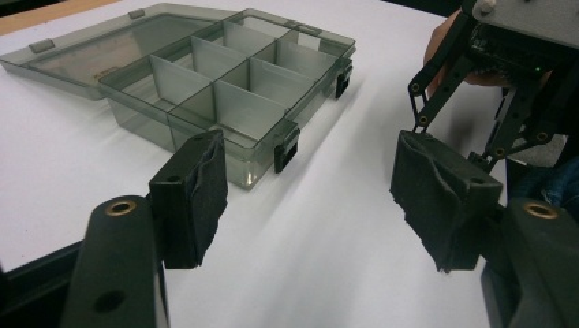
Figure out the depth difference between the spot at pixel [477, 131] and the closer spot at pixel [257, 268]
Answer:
11.7 centimeters
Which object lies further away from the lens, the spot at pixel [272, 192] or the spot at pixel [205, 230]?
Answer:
the spot at pixel [272, 192]
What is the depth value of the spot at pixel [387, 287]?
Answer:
16.7 centimeters
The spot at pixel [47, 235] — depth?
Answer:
16.8 centimeters
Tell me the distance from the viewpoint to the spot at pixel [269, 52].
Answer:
27.9 centimeters
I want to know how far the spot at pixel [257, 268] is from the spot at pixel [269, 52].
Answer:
19.8 centimeters
